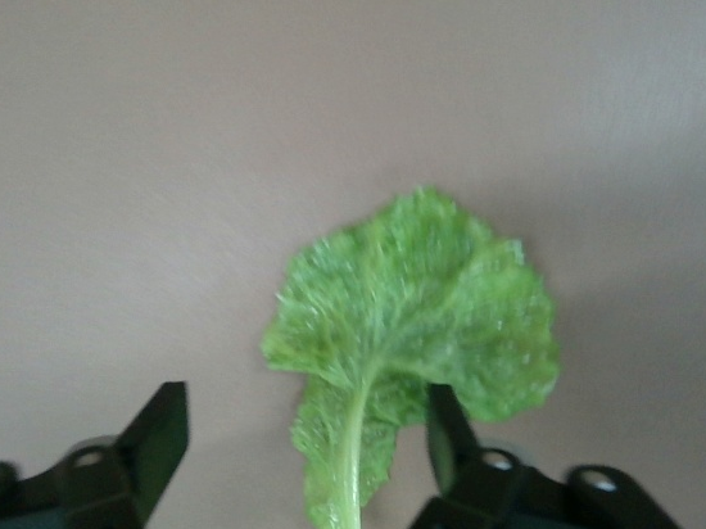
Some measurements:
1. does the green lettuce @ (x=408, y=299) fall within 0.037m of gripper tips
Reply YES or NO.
NO.
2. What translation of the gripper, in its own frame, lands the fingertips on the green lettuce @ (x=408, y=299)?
0.043m right, 0.024m up, 0.071m forward.
